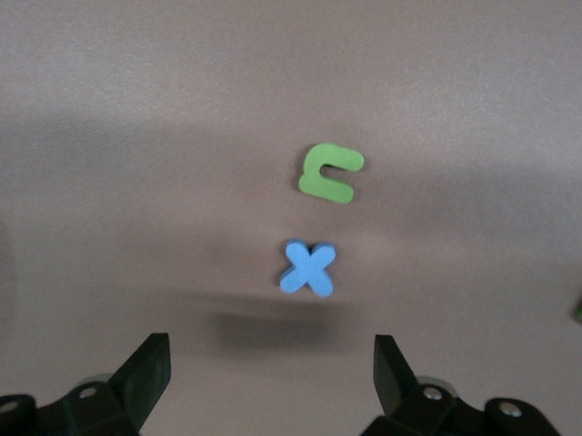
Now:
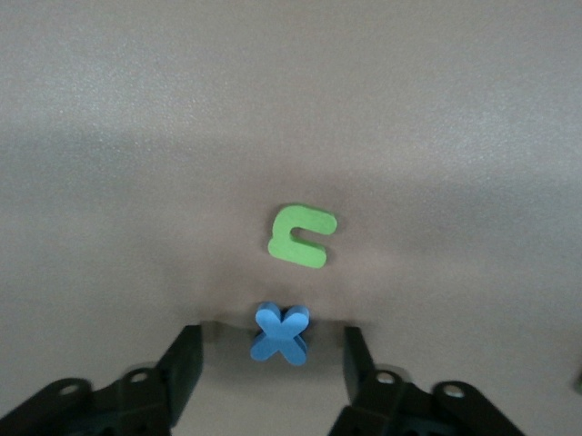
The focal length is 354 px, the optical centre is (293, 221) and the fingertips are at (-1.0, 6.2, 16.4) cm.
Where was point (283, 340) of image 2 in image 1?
[311, 273]
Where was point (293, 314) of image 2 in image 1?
[321, 248]
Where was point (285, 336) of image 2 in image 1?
[314, 268]
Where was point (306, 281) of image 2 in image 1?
[334, 216]
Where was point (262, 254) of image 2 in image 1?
[292, 192]
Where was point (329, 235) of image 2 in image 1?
[357, 172]
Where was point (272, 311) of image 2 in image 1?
[301, 245]
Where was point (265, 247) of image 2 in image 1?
[295, 184]
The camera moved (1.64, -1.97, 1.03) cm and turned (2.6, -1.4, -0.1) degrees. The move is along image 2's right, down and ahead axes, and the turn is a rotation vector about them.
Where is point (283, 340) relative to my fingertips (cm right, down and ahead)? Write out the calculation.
Same point in image 1: (311, 273)
Lens distortion: small
With the camera's turn undone = (311, 273) rotated by (-2.6, 1.4, 0.1) degrees = (320, 290)
Disparity in y = 290 - 340 = -50 px
Pixels from centre = 290 - 221 = 69 px
Depth = (focal length × move down - pixels from centre × move ahead) / disparity = (354 × (-1.97) - 69 × 1.03) / (-50) = (-697.38 - 71.07) / (-50) = -768.45 / (-50) = 15.4 cm
Right of the camera = (x - centre x) × depth / focal length = (283 - 293) × 15.4 / 354 = -0.4 cm
Down from the camera = (y - centre y) × depth / focal length = (340 - 221) × 15.4 / 354 = 5.2 cm
From the fingertips = (right, down, depth) - fingertips = (-0.4, 5.2, 15.4) - (-1.0, 6.2, 16.4) = (0.6, -1.0, -1.0) cm
Between the fingers? maybe
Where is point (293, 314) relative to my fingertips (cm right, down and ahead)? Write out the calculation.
Same point in image 1: (321, 248)
Lens distortion: small
With the camera's turn undone = (321, 248) rotated by (-2.6, 1.4, 0.1) degrees = (330, 264)
Disparity in y = 264 - 314 = -50 px
Pixels from centre = 264 - 221 = 43 px
Depth = (focal length × move down - pixels from centre × move ahead) / disparity = (354 × (-1.97) - 43 × 1.03) / (-50) = (-697.38 - 44.29) / (-50) = -741.67 / (-50) = 14.8 cm
Right of the camera = (x - centre x) × depth / focal length = (293 - 293) × 14.8 / 354 = 0.0 cm
Down from the camera = (y - centre y) × depth / focal length = (314 - 221) × 14.8 / 354 = 3.9 cm
From the fingertips = (right, down, depth) - fingertips = (0.0, 3.9, 14.8) - (-1.0, 6.2, 16.4) = (1.0, -2.3, -1.6) cm
Between the fingers? no
